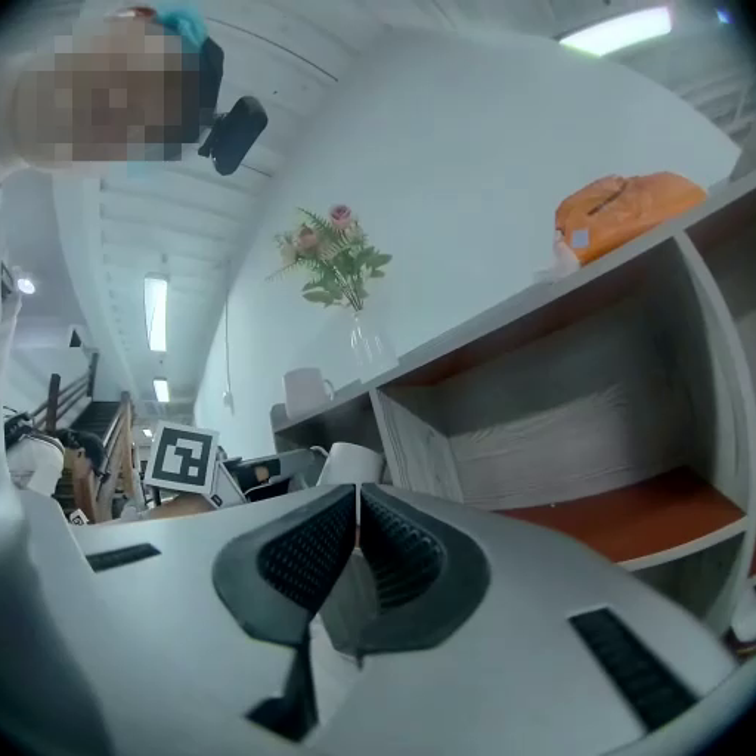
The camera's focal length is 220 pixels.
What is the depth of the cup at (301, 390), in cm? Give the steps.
Physical span ≈ 8.7 cm
Edge pixels: (285, 397), (326, 381)
Span in pixels = √((326 - 285)² + (397 - 381)²) = 44 px
Depth = focal length × physical span / span in pixels = 220 × 8.7 / 44 = 43.5 cm
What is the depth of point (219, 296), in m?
1.843
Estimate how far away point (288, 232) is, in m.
0.321
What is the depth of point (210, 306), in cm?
216.9
